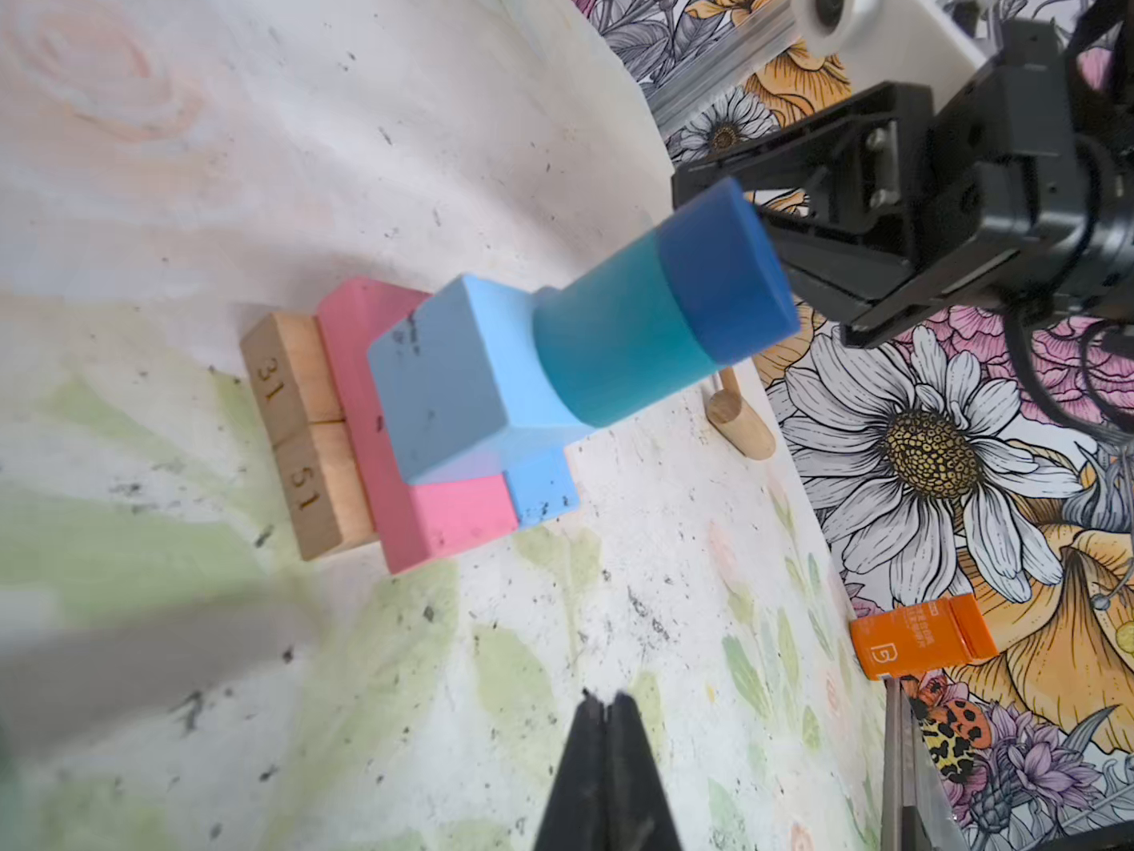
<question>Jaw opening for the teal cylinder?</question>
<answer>Looks like 0.030 metres.</answer>
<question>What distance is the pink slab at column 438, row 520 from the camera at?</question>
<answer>About 0.112 metres from the camera.</answer>
